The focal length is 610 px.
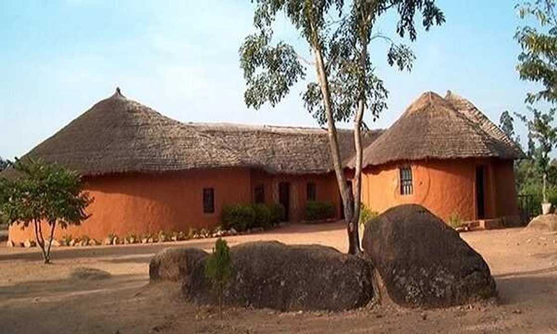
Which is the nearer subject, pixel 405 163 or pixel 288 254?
pixel 288 254

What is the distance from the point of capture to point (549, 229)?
2006 centimetres

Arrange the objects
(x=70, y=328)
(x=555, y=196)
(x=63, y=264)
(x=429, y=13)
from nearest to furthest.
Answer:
1. (x=70, y=328)
2. (x=429, y=13)
3. (x=63, y=264)
4. (x=555, y=196)

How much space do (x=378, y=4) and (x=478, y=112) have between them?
17.3m

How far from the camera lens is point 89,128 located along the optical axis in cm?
2573

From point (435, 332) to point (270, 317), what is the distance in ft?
7.59

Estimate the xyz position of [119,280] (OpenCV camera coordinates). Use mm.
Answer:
(-3405, 2428, 13047)

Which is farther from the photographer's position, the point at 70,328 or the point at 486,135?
the point at 486,135

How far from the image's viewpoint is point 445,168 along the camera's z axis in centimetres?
2283

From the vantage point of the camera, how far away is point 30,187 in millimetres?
15992

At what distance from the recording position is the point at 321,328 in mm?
7938

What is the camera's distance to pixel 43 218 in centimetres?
1734

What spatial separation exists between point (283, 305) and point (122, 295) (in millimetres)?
3258

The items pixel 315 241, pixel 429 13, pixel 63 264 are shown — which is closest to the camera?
pixel 429 13

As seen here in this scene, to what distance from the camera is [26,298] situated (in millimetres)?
11070

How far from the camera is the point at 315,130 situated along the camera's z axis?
114 ft

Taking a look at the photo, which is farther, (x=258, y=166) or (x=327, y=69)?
(x=258, y=166)

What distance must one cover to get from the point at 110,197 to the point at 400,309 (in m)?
16.9

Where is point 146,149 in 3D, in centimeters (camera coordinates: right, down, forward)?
(-519, -68, 2411)

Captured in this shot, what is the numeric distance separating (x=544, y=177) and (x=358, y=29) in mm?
17378

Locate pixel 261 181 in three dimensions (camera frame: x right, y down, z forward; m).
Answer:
(-0.83, 0.69, 29.56)

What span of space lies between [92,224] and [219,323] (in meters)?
16.2

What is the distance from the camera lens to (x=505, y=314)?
833cm
